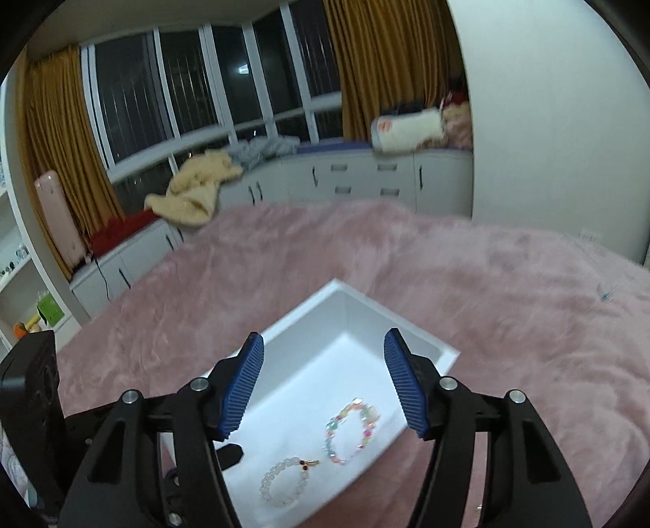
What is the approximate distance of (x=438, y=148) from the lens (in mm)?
1213

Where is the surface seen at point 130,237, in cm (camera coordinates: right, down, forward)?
(-107.2, -17.8, 106.0)

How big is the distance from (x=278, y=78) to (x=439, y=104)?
1819 millimetres

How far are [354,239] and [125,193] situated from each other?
1.856 metres

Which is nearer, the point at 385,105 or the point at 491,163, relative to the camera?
the point at 491,163

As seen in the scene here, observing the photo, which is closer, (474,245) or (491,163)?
(474,245)

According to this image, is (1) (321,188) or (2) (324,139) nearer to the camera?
(1) (321,188)

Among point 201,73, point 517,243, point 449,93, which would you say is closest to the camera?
point 517,243

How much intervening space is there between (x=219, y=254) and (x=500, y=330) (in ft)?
2.449

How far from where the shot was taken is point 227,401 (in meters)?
0.068

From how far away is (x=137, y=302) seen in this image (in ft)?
2.040

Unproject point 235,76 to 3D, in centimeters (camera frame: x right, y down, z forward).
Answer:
(-92.6, -198.7, 186.4)

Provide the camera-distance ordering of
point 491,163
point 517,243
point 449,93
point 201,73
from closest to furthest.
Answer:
1. point 517,243
2. point 491,163
3. point 449,93
4. point 201,73

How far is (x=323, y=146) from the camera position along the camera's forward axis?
6.389ft

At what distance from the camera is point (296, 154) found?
73.02 inches

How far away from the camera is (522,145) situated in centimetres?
70.4

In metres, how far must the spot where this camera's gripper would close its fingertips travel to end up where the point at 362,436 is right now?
0.212

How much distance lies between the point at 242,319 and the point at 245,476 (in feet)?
0.872

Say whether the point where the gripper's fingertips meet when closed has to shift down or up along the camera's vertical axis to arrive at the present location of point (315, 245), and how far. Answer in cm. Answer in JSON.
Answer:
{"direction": "up", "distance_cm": 8.9}

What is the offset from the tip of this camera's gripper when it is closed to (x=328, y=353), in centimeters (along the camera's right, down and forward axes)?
(0.4, 8.9, 23.0)

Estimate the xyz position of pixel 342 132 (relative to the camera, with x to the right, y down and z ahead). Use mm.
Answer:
(158, -1253, 2022)

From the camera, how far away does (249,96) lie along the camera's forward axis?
2089 mm

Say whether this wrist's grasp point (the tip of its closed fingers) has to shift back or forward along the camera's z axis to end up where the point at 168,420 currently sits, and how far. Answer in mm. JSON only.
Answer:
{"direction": "back", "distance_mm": 73}

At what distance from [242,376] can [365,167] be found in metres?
1.648

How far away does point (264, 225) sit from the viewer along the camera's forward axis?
79.7 centimetres

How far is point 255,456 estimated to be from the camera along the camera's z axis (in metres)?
0.244

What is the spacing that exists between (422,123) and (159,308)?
1489mm
